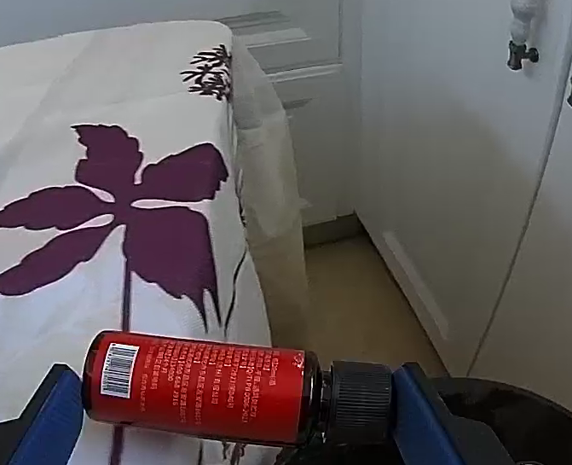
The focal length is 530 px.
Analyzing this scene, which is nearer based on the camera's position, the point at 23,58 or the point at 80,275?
the point at 80,275

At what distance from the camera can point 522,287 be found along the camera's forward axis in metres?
0.525

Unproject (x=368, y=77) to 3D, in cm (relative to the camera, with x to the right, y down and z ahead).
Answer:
(12.8, -23.5, 77.3)

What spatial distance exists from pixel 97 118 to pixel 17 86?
3.76 inches

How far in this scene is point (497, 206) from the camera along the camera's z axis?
541 millimetres

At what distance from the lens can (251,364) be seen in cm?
11.3

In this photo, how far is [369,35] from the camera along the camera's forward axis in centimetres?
72.6

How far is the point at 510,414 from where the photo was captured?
1.057 feet

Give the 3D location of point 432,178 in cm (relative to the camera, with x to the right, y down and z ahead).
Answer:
(19.2, -7.0, 67.0)

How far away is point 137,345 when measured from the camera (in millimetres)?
115

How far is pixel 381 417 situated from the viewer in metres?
0.110

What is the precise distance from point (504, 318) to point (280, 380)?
1.745 feet

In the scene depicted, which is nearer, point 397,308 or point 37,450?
point 37,450

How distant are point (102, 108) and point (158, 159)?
68 mm

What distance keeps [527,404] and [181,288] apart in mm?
265

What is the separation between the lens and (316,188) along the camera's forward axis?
36.52 inches

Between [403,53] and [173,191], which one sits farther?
[403,53]

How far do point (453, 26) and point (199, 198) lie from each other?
0.440 m

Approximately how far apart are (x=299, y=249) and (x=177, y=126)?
0.321m

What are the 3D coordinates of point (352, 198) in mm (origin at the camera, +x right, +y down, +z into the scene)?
(123, -63, 969)

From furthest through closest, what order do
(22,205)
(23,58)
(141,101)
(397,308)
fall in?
(397,308), (23,58), (141,101), (22,205)

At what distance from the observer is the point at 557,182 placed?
1.430 feet

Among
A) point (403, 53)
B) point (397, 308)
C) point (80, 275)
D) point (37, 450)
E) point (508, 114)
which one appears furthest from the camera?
point (397, 308)
